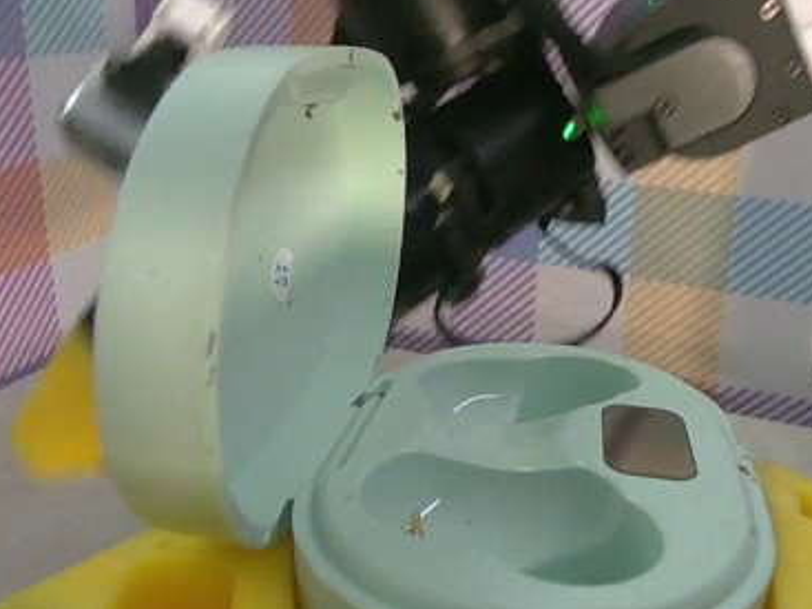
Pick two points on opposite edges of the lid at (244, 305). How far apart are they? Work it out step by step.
True size ≈ 3.5 cm
Edges: (212, 533), (281, 47)
Apparent size = sqrt((281 - 212)^2 + (533 - 47)^2) = 491 px
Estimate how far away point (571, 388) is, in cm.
9.1
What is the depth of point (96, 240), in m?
0.820
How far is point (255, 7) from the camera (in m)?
0.858
